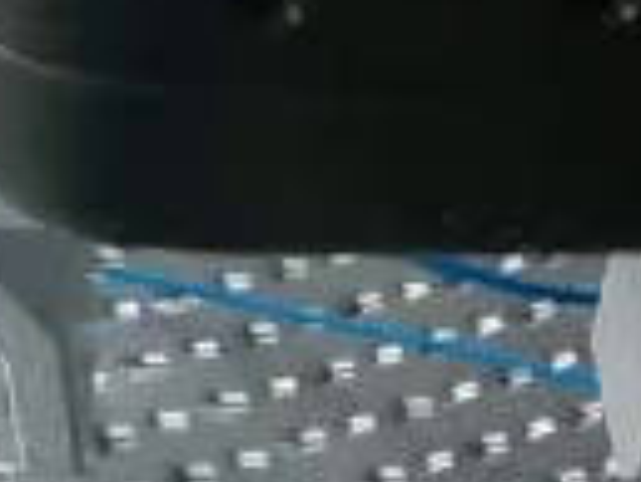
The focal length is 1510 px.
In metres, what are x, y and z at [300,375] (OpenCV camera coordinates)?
(-0.005, 0.031, 0.351)

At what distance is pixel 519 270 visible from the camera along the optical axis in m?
0.38

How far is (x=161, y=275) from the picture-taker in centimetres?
35.3

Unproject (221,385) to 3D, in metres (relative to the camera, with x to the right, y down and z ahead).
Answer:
(-0.023, 0.033, 0.345)

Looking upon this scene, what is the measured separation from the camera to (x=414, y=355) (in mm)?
361

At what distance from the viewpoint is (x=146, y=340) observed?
1.134 feet

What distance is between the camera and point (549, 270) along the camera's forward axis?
0.38 metres

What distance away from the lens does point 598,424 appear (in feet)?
1.20

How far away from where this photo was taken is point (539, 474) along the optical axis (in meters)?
0.35

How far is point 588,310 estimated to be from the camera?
1.241ft

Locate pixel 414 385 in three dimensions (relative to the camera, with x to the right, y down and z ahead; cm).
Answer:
(2.2, 3.4, 35.8)

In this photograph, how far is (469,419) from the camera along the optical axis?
357mm
